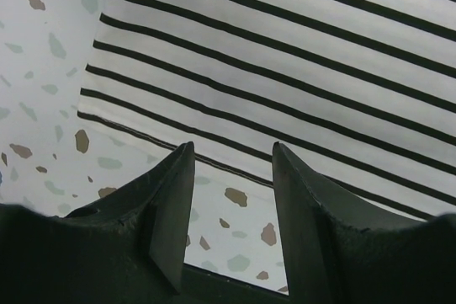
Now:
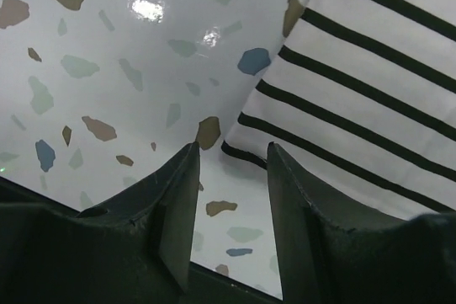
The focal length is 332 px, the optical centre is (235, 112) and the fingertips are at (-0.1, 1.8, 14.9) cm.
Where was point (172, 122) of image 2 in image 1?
[59, 138]
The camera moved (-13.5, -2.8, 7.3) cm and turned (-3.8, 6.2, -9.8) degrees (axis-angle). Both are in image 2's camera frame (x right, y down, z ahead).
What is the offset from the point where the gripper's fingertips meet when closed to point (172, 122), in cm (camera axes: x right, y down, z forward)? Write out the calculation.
Match in image 1: (59, 138)
Lens distortion: small
Without the rotation = (59, 138) rotated by (3.8, -6.2, 9.8) degrees = (10, 81)
Parallax in x = 10 − 172 = -162 px
Pixels from centre = 10 − 235 = -225 px
Depth = (focal length × move right − pixels from centre × move ahead) / parallax = (332 × (-13.5) − (-225) × 7.3) / (-162) = (-4482 − (-1642.5)) / (-162) = -2839.5 / (-162) = 17.5 cm
Right of the camera = (x − centre x) × depth / focal length = (172 − 235) × 17.5 / 332 = -3.3 cm
Down from the camera = (y − centre y) × depth / focal length = (122 − 112) × 17.5 / 332 = 0.5 cm
From the fingertips = (right, down, depth) − fingertips = (-3.3, 0.5, 17.5) − (-0.1, 1.8, 14.9) = (-3.2, -1.3, 2.6) cm
Between the fingers? no
